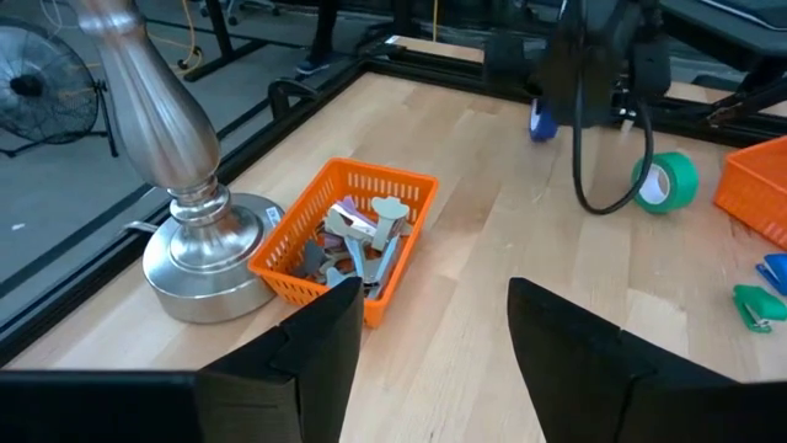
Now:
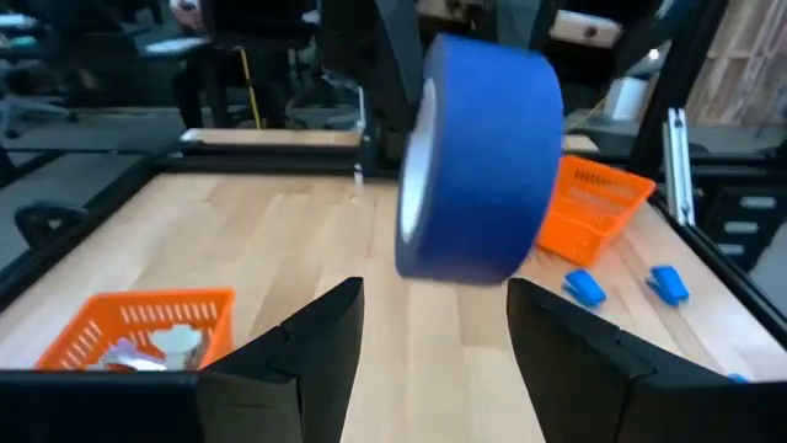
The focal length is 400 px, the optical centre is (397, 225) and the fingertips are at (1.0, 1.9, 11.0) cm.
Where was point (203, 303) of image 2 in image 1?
[410, 185]
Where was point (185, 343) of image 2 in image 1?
[396, 212]
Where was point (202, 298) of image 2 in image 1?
[411, 180]
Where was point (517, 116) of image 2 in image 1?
out of view
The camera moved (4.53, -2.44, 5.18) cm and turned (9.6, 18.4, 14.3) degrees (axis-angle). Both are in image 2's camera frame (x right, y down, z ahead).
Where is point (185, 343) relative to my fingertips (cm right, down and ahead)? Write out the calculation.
Same point in image 1: (396, 212)
Lens distortion: small
With the camera's turn undone = (396, 212) rotated by (-9.6, -18.4, -14.3) degrees = (269, 298)
Disparity in x = 269 - 185 = 84 px
Pixels from centre = 269 - 397 = -128 px
Depth = (focal length × move right - pixels from centre × move ahead) / disparity = (400 × 4.53 - (-128) × 5.18) / 84 = (1812 - (-663.04)) / 84 = 2475.04 / 84 = 29.5 cm
Right of the camera ≈ -15.9 cm
Down from the camera ≈ 8.8 cm
Offset = (right, down, depth) - fingertips = (-15.9, 8.8, 29.5) - (1.0, 1.9, 11.0) = (-16.9, 6.9, 18.5) cm
Would closing now pinch that exact spot? no
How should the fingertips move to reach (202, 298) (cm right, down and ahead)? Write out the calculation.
Same point in image 1: (411, 180)
Lens distortion: small
With the camera's turn undone = (411, 180) rotated by (-9.6, -18.4, -14.3) degrees = (277, 261)
Disparity in x = 277 - 202 = 75 px
Pixels from centre = 277 - 397 = -120 px
Depth = (focal length × move right - pixels from centre × move ahead) / disparity = (400 × 4.53 - (-120) × 5.18) / 75 = (1812 - (-621.6)) / 75 = 2433.6 / 75 = 32.4 cm
Right of the camera = (x - centre x) × depth / focal length = (202 - 397) × 32.4 / 400 = -15.8 cm
Down from the camera = (y - centre y) × depth / focal length = (298 - 225) × 32.4 / 400 = 5.9 cm
Offset = (right, down, depth) - fingertips = (-15.8, 5.9, 32.4) - (1.0, 1.9, 11.0) = (-16.8, 4.0, 21.4) cm
Would closing now pinch that exact spot? no
